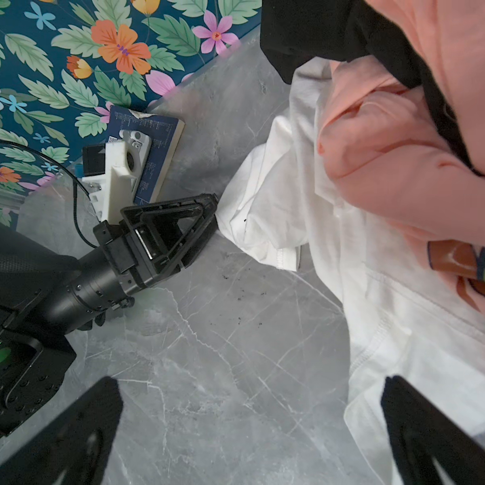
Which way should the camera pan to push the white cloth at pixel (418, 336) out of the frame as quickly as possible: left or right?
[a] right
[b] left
[b] left

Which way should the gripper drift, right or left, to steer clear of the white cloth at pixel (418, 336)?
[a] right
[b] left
[b] left

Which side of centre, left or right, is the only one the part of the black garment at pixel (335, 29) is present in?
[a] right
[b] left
[a] right

